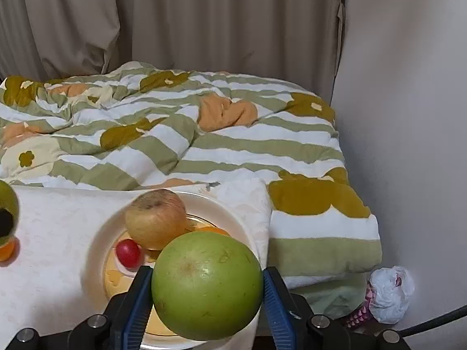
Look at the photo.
Quick check: how far is the green fruit at (x=206, y=278) from the plate at (x=204, y=208) in centimetres? A rough figure will do. Answer in a sentence. The 3D distance between the green fruit at (x=206, y=278) and the plate at (x=204, y=208) comes to 23 centimeters.
Could a parallel gripper set to 10 centimeters close around the green fruit at (x=206, y=278)? yes
The plate at (x=204, y=208) and the green fruit at (x=206, y=278): which is further from the camera? Answer in a sentence. Of the plate at (x=204, y=208) and the green fruit at (x=206, y=278), the camera is farther from the plate.
